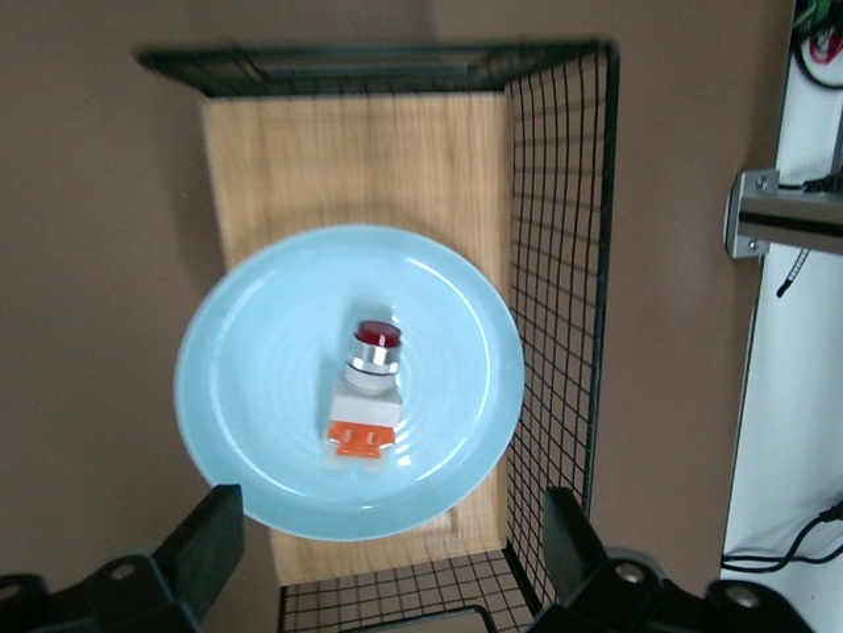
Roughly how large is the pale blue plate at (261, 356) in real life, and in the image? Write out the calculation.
Actual size ≈ 18.4 cm
Edge pixels: (175, 383), (523, 383)
Size in the image = 523 - 175 = 348 px
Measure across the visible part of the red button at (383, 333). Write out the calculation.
Actual size ≈ 2.1 cm
Edge pixels: (358, 329), (399, 337)
Size in the image = √((399 - 358)² + (337 - 329)²) = 42 px
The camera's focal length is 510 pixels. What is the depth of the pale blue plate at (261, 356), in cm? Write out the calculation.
Depth = focal length × actual size / size in the image = 510 × 18.4 / 348 = 27.0 cm
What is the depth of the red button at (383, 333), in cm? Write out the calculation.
Depth = focal length × actual size / size in the image = 510 × 2.1 / 42 = 25.5 cm
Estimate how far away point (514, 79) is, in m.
0.253
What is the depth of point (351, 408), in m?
0.259
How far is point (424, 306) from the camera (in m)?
0.279
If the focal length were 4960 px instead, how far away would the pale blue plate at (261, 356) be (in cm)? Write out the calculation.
Depth = focal length × actual size / size in the image = 4960 × 18.4 / 348 = 262.3 cm
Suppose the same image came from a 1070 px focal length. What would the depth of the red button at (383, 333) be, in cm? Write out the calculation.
Depth = focal length × actual size / size in the image = 1070 × 2.1 / 42 = 53.5 cm
